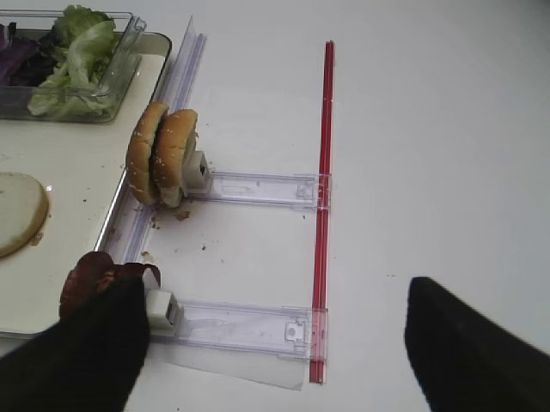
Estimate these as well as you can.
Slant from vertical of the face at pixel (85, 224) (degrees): 89
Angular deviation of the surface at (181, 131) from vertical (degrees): 73
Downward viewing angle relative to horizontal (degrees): 57
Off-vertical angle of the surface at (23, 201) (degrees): 80
